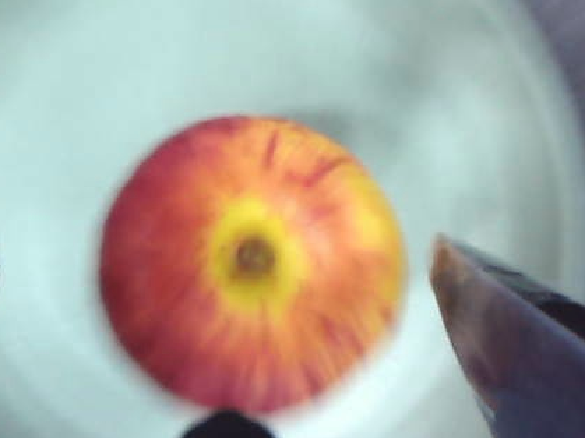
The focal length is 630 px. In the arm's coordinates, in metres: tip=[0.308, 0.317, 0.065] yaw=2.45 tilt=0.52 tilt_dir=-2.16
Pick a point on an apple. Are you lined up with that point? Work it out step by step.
Apple: pixel (252, 274)
Where the gripper would land: (217, 250)
Gap right in the picture ~ 0.008 m
Gap up in the picture ~ -0.003 m
Picture right, in the arm's axes = (cos(yaw), sin(yaw)) = (cos(2.45), sin(2.45)) = (-0.770, 0.638)
Picture up, in the arm's axes = (-sin(yaw), cos(yaw)) = (-0.638, -0.770)
Move = gap right * picture right + gap up * picture up = 0.008 * (-0.770, 0.638) + (-0.003) * (-0.638, -0.770) = (-0.004, 0.007) m
Target = tip + move = (0.308, 0.317) + (-0.004, 0.007) = (0.304, 0.324) m
Distance to move = sqrt((-0.004)**2 + 0.007**2) = 0.008 m
Lined up (within 0.02 m)? 0.008 < 0.02, so yes
